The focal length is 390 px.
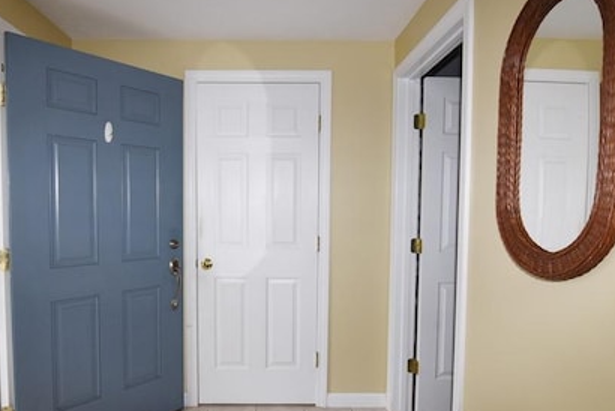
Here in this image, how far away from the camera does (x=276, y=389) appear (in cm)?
248

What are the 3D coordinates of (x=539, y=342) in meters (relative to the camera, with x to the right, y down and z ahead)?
(0.65, 0.39, 1.16)

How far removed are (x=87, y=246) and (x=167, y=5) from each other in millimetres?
1314

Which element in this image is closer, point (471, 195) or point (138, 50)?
point (471, 195)

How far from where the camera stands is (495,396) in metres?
1.34

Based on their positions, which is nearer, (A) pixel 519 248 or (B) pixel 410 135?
(A) pixel 519 248

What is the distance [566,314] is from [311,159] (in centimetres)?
167

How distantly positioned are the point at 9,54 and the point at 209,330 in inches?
71.8

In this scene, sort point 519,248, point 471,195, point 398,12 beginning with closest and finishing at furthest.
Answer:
point 519,248 → point 471,195 → point 398,12

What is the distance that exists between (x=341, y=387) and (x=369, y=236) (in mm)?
1010

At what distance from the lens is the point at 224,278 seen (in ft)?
8.02

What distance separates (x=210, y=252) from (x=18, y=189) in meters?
1.11

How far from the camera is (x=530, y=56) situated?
1.26m

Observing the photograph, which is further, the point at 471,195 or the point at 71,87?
the point at 71,87

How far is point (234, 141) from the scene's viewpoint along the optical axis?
245 centimetres

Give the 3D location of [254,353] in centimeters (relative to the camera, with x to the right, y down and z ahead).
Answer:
(-36, 97, 246)

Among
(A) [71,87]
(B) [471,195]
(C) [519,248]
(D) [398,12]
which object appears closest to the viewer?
(C) [519,248]

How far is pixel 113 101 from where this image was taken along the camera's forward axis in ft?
6.53

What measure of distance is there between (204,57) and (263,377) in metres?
2.08

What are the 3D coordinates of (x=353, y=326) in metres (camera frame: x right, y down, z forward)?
(0.28, 0.79, 2.54)

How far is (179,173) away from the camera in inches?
90.7

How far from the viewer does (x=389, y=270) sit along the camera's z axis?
8.34 feet

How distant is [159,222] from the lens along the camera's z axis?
2197 mm
